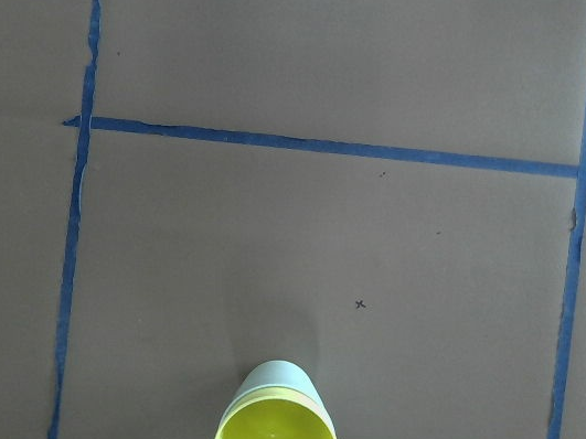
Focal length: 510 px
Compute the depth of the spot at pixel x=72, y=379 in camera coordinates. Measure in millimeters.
410 mm.

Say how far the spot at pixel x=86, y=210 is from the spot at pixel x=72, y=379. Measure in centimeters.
13.8 cm.

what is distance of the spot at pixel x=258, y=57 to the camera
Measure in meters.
0.402 m.

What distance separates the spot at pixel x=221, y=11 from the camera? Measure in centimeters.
40.0 cm.

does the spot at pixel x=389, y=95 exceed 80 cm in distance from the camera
Nope.

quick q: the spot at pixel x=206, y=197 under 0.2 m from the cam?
Nope.

